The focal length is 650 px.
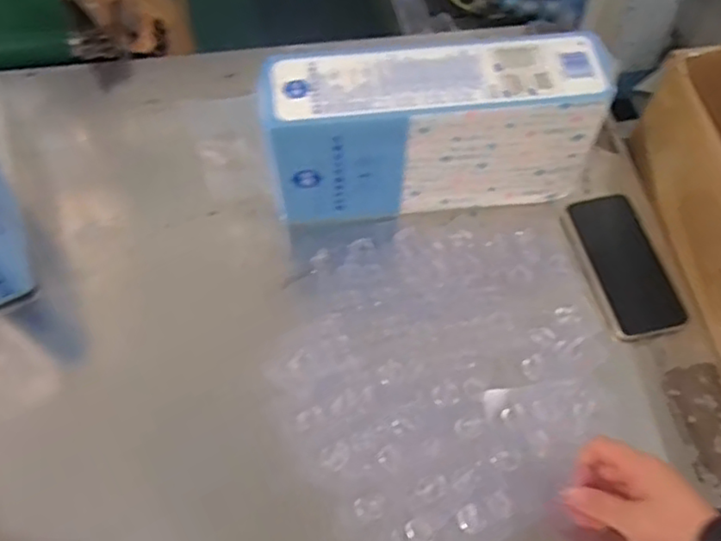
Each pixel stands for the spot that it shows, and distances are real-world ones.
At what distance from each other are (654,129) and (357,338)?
0.425 metres

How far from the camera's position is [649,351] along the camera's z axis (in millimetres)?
631

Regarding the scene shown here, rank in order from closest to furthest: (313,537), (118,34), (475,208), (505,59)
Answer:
(313,537), (505,59), (475,208), (118,34)

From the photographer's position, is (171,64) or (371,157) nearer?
(371,157)

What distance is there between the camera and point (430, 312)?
0.641m

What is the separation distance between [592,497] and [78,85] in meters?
0.779

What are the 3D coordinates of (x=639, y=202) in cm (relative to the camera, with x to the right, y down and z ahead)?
(31.8, -7.7, 74.5)

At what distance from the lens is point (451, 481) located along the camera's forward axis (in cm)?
56.5

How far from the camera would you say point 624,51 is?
4.442 ft

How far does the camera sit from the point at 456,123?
0.592 metres

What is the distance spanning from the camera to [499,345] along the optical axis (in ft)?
2.044

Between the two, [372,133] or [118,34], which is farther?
[118,34]

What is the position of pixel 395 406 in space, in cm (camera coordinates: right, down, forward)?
(3.2, 12.4, 59.9)

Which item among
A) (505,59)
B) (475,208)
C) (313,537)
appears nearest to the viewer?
(313,537)

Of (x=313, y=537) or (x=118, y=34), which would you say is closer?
(x=313, y=537)

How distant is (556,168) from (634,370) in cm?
21.4

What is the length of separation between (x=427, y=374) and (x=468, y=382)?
1.50 inches

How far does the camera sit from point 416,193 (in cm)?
68.5

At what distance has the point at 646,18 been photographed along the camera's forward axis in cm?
127.6

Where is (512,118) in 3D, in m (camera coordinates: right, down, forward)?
(0.138, -0.139, 0.597)

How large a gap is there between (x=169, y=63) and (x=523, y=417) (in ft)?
2.033

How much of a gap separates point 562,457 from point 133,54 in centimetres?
70.0

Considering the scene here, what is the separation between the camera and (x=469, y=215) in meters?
0.719
